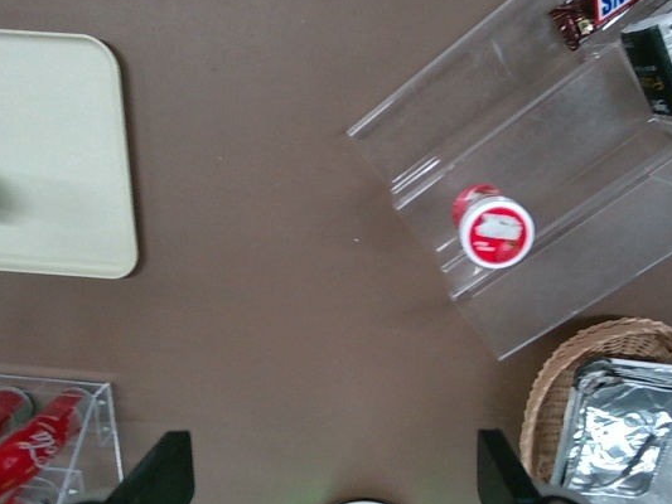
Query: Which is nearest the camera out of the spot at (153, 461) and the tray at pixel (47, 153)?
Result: The spot at (153, 461).
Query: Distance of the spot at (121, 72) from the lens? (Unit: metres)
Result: 0.529 metres.
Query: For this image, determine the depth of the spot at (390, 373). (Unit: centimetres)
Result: 60.2 centimetres.
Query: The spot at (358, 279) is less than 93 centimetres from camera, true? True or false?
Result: True.
